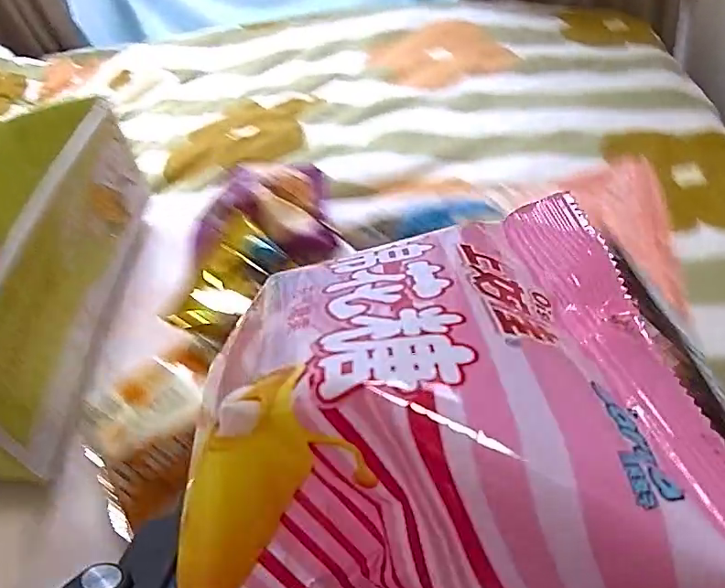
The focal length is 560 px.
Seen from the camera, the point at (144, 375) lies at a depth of 31 centimetres.
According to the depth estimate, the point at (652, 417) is 7 centimetres from the camera.
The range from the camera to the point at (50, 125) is 45 centimetres.
